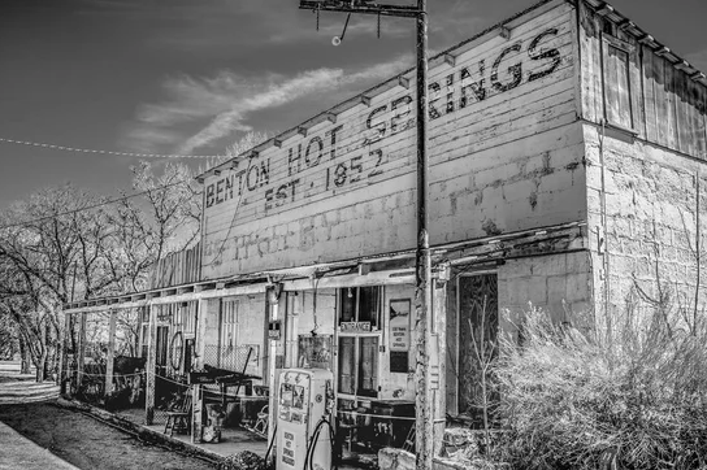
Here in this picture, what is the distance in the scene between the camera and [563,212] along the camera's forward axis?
891 centimetres

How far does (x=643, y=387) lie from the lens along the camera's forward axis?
652 centimetres

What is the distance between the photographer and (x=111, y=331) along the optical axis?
17.7m

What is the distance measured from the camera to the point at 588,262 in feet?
27.2

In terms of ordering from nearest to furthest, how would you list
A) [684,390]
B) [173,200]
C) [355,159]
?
[684,390] → [355,159] → [173,200]

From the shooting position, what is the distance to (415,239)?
1156 cm

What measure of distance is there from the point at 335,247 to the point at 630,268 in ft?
21.3

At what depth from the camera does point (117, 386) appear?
783 inches

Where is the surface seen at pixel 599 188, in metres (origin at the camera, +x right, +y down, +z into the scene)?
(3.52, -0.66, 8.80)

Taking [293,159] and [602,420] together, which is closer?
[602,420]

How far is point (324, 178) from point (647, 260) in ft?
24.7

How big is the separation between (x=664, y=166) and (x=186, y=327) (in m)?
15.1

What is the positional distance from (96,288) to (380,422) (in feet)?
83.8

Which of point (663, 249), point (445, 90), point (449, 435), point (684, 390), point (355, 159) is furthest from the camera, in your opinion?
point (355, 159)

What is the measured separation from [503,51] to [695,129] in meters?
3.96

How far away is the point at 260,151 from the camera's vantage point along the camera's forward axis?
17354 mm

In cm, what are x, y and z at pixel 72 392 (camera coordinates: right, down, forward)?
(-943, 529, 2059)

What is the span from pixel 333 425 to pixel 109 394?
457 inches

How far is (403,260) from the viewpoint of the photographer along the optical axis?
9335 mm

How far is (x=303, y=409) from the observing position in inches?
336

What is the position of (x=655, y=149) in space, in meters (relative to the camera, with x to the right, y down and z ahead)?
(4.91, -1.38, 10.03)

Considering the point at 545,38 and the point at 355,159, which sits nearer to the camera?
the point at 545,38

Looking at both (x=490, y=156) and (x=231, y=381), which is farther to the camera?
(x=231, y=381)
